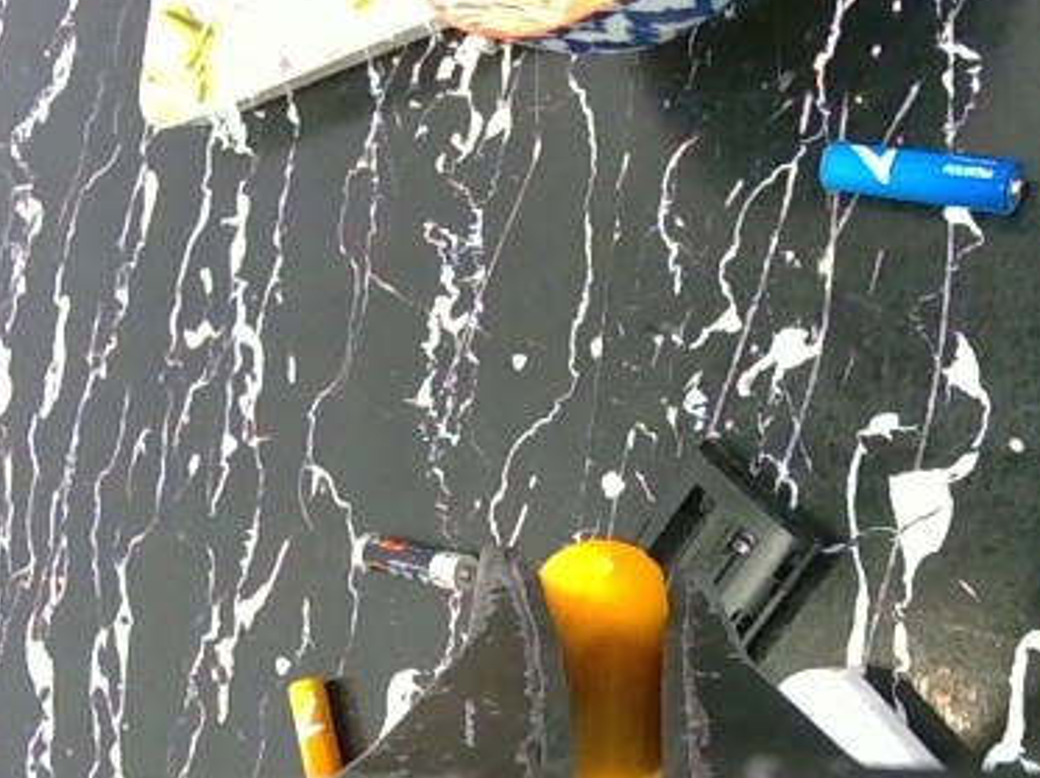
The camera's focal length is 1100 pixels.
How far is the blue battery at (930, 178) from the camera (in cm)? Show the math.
True size ≈ 4.5 cm
Opposite edges: (818, 165), (1025, 189)
Size in the image = √((1025 − 818)² + (189 − 165)²) = 208 px
Depth = focal length × true size ÷ size in the image = 1100 × 4.5 ÷ 208 = 23.8 cm
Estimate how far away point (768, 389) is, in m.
0.246
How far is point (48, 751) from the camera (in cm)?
41.3
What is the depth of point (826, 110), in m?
0.248
